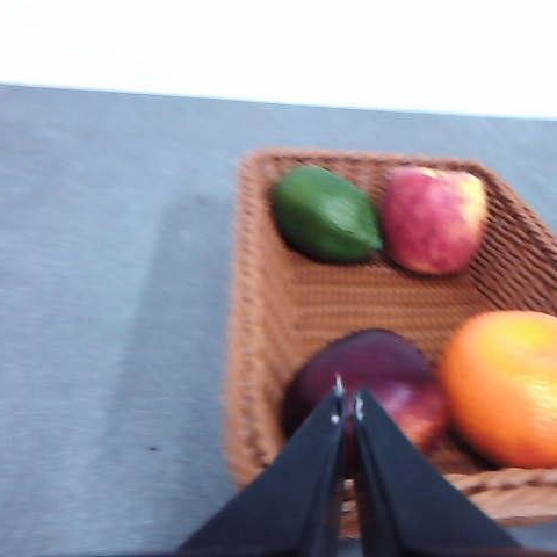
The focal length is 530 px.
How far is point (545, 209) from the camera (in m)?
0.515
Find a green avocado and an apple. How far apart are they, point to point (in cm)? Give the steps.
Green avocado: at (324, 215), depth ≈ 34.3 cm
Apple: at (433, 209), depth ≈ 33.2 cm
Gap in the image plane ≈ 6.9 cm
Depth gap = 34.3 − 33.2 = 1.1 cm
Straight-line distance = √(gap in the image plane² + depth gap²) = √(6.9² + 1.1²) = 7.0 cm
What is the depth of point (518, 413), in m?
0.211
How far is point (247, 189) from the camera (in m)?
0.333
